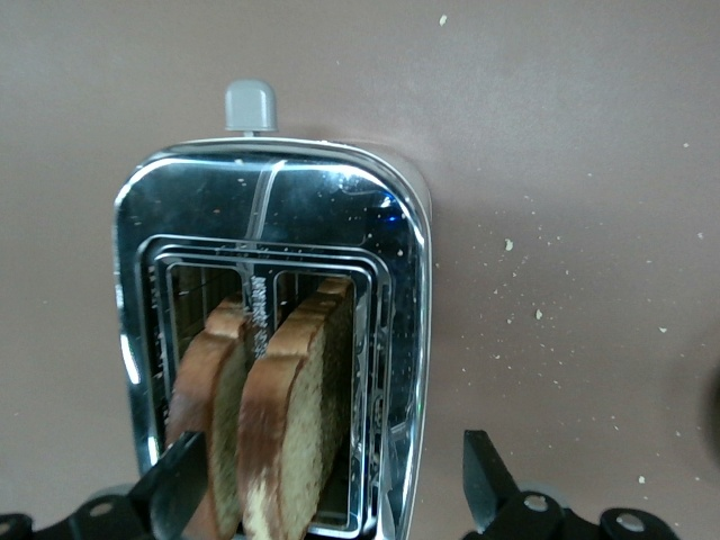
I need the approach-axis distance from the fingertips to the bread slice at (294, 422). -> 1.7 centimetres
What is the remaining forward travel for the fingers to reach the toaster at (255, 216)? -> 2.7 centimetres
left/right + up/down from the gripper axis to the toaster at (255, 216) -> left by 3.5 centimetres, up by 8.5 centimetres
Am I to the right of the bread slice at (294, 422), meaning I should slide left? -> yes
